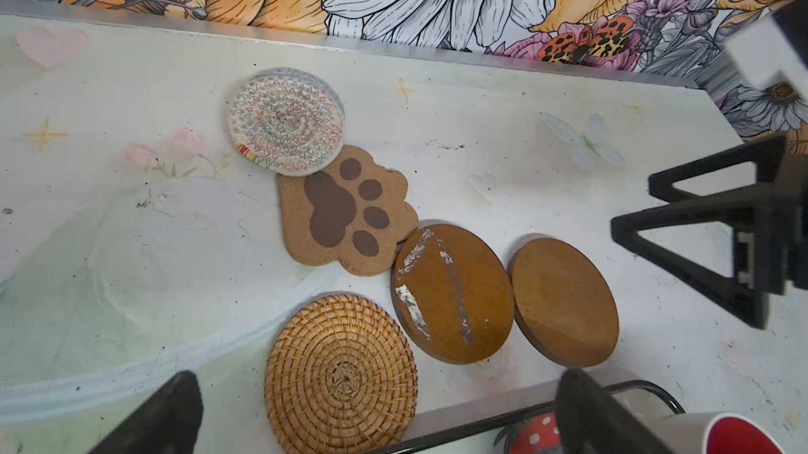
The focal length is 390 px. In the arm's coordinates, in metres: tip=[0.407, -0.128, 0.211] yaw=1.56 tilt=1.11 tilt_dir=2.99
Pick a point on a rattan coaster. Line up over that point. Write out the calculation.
Rattan coaster: pixel (341, 379)
Going straight down, the gripper lands at: (292, 443)
Error right in the image ≈ 0.030 m
Error up in the image ≈ 0.035 m
Image right, in the arm's axes = (cos(yaw), sin(yaw)) = (cos(1.56), sin(1.56)) = (0.011, 1.000)
Image up, in the arm's axes = (-sin(yaw), cos(yaw)) = (-1.000, 0.011)
Move = error right * image right + error up * image up = 0.030 * (0.011, 1.000) + 0.035 * (-1.000, 0.011) = (-0.035, 0.030) m
Goal = tip + move = (0.407, -0.128) + (-0.035, 0.030) = (0.372, -0.098) m
Length of the move = sqrt((-0.035)^2 + 0.030^2) = 0.046 m
Lined up to begin with (within 0.02 m)? 0.046 >= 0.02, so no
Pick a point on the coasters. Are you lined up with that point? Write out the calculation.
Coasters: pixel (342, 209)
Going straight down, the gripper lands at: (292, 443)
Error right in the image ≈ 0.023 m
Error up in the image ≈ 0.161 m
Image right, in the arm's axes = (cos(yaw), sin(yaw)) = (cos(1.56), sin(1.56)) = (0.011, 1.000)
Image up, in the arm's axes = (-sin(yaw), cos(yaw)) = (-1.000, 0.011)
Move = error right * image right + error up * image up = 0.023 * (0.011, 1.000) + 0.161 * (-1.000, 0.011) = (-0.161, 0.025) m
Goal = tip + move = (0.407, -0.128) + (-0.161, 0.025) = (0.246, -0.103) m
Length of the move = sqrt((-0.161)^2 + 0.025^2) = 0.163 m
Lined up (within 0.02 m)? 0.163 >= 0.02, so no
